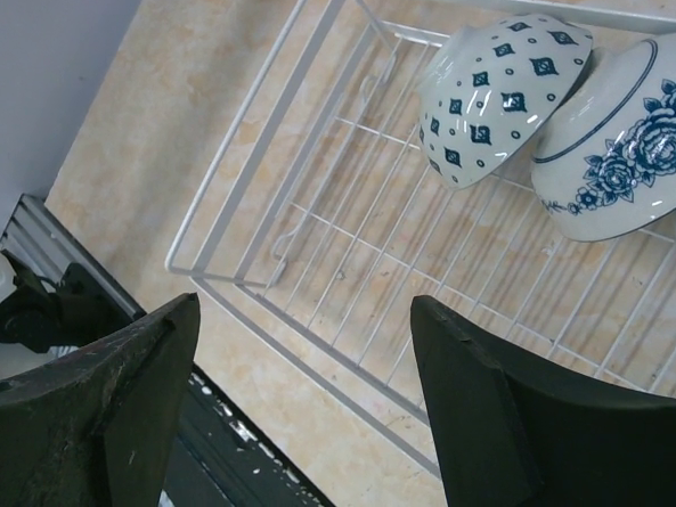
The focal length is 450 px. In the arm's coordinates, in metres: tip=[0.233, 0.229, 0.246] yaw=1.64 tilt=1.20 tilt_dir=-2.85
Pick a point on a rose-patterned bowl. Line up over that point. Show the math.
Rose-patterned bowl: pixel (619, 147)
Where the gripper would land: (458, 333)
Offset right in the image: about 0.106 m
Offset up in the image: about 0.071 m
Image right, in the arm's axes = (cos(yaw), sin(yaw)) = (cos(1.64), sin(1.64)) = (-0.069, 0.998)
Image up, in the arm's axes = (-sin(yaw), cos(yaw)) = (-0.998, -0.069)
Move = offset right * image right + offset up * image up = 0.106 * (-0.069, 0.998) + 0.071 * (-0.998, -0.069) = (-0.078, 0.101) m
New position = tip + move = (0.233, 0.229) + (-0.078, 0.101) = (0.155, 0.330) m
Distance to move = sqrt((-0.078)^2 + 0.101^2) = 0.128 m
Lined up before moving (within 0.02 m)? 0.128 >= 0.02, so no
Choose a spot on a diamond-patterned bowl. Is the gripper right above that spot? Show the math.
Diamond-patterned bowl: pixel (501, 92)
Where the gripper would land: (458, 333)
Offset right in the image: about 0.061 m
Offset up in the image: about 0.111 m
Image right, in the arm's axes = (cos(yaw), sin(yaw)) = (cos(1.64), sin(1.64)) = (-0.069, 0.998)
Image up, in the arm's axes = (-sin(yaw), cos(yaw)) = (-0.998, -0.069)
Move = offset right * image right + offset up * image up = 0.061 * (-0.069, 0.998) + 0.111 * (-0.998, -0.069) = (-0.115, 0.053) m
New position = tip + move = (0.233, 0.229) + (-0.115, 0.053) = (0.118, 0.282) m
Distance to move = sqrt((-0.115)^2 + 0.053^2) = 0.127 m
Lined up (within 0.02 m)? 0.127 >= 0.02, so no
